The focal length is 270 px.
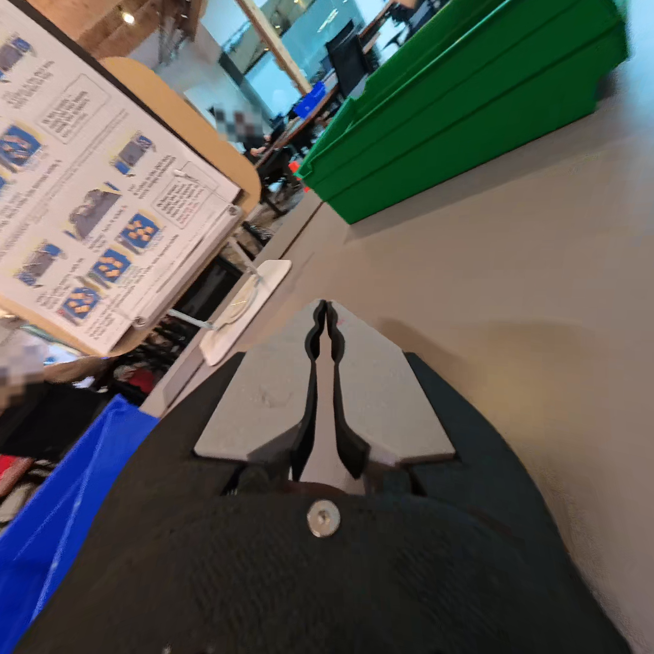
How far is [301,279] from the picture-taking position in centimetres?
41.0

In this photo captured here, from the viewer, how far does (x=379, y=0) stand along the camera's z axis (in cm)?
493.1

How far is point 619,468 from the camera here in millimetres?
102

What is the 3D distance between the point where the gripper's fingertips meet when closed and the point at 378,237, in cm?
20.8

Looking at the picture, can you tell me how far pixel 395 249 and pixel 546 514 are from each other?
26.3cm

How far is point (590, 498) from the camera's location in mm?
103

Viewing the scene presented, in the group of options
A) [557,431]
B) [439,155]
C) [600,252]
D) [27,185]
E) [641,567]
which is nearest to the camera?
[641,567]

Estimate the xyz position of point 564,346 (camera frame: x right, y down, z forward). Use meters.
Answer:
(0.118, 0.010, 0.137)

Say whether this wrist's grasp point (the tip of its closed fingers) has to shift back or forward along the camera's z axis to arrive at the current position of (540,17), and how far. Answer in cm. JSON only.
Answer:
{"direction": "forward", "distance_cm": 2.5}

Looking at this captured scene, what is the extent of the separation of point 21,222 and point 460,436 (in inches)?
19.33

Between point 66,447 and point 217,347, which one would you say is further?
point 66,447

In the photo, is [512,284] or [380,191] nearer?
[512,284]

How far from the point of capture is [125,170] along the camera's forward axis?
0.349m

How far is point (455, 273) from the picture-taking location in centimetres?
21.3

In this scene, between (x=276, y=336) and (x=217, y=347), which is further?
(x=217, y=347)

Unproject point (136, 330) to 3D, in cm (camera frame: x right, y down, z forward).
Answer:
(-25.4, 0.5, 36.5)

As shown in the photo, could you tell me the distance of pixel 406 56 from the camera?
370 millimetres

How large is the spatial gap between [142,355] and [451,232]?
83.42 inches

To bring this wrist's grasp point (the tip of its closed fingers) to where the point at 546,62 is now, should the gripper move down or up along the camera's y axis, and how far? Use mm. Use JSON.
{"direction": "up", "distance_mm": 174}

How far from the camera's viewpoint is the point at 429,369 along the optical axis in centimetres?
8.9

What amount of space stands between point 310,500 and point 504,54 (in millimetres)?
302

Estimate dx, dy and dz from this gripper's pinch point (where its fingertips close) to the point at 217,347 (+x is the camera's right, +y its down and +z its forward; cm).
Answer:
(-19.2, 5.1, 32.8)

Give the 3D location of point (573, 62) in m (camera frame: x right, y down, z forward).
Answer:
(0.172, -0.184, 0.191)

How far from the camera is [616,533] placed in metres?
0.095

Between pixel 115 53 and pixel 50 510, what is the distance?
7.302 m

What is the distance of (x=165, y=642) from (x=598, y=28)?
334mm

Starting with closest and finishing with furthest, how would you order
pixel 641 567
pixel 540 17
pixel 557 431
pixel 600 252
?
1. pixel 641 567
2. pixel 557 431
3. pixel 600 252
4. pixel 540 17
